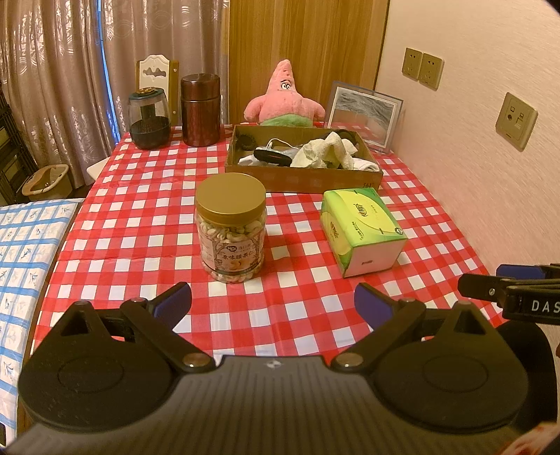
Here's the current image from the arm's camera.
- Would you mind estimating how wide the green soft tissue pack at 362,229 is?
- The width of the green soft tissue pack at 362,229 is 11.6 centimetres.
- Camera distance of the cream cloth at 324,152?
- Seen from the camera, the cream cloth at 324,152 lies at a depth of 52.0 centimetres.
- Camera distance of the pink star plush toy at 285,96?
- The z-distance from the camera to the pink star plush toy at 285,96 is 67.3 centimetres.
